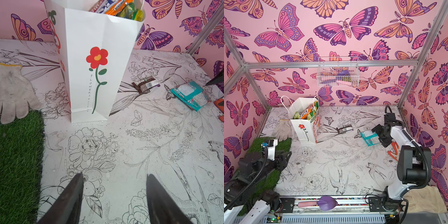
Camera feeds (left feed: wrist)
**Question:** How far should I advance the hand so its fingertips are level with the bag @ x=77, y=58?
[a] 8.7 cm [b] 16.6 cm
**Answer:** [b] 16.6 cm

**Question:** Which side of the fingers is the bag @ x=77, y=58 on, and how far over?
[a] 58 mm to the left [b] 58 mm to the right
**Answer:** [a] 58 mm to the left

